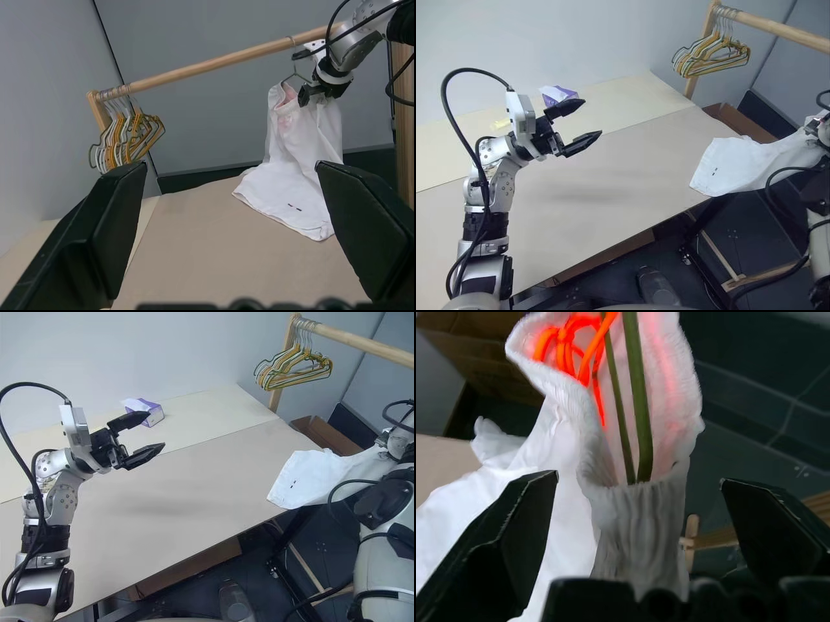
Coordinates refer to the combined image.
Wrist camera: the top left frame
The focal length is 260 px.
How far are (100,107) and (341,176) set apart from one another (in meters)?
0.692

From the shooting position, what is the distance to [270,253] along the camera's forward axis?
1.317ft

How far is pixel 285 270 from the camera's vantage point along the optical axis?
36.1 cm

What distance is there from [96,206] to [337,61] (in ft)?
1.521

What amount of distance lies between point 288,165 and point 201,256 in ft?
1.111

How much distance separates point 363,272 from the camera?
0.073 m

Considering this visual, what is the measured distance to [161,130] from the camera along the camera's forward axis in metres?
0.810

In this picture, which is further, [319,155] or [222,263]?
[319,155]

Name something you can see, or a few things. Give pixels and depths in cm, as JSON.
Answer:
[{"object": "wooden rail", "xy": [214, 63], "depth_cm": 64.9}, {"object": "shorts", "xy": [297, 162], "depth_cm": 58.8}]

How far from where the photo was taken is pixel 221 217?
535 millimetres

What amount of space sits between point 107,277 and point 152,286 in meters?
0.384

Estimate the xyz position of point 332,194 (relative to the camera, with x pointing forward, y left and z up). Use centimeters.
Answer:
(9.0, -4.5, -1.4)

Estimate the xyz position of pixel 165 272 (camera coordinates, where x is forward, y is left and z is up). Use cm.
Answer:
(42.2, 7.0, -19.9)

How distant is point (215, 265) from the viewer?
40.7cm

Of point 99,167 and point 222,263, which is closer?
point 222,263

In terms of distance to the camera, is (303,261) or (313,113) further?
(313,113)

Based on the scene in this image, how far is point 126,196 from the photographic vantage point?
77mm

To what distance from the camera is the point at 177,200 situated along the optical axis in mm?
660
